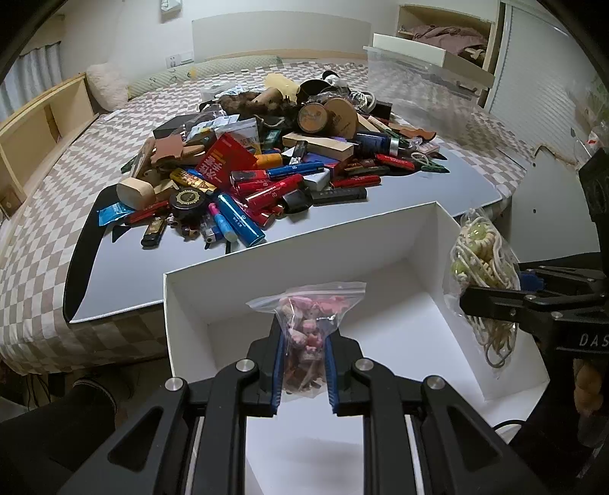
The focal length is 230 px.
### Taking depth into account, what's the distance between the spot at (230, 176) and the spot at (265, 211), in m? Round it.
around 0.07 meters

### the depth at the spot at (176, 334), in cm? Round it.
around 15 centimeters

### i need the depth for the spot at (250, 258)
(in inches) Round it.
around 8 inches

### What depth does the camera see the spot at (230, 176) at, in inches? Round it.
around 11 inches

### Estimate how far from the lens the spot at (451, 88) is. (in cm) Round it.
around 37 centimeters

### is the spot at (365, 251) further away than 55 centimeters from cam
no

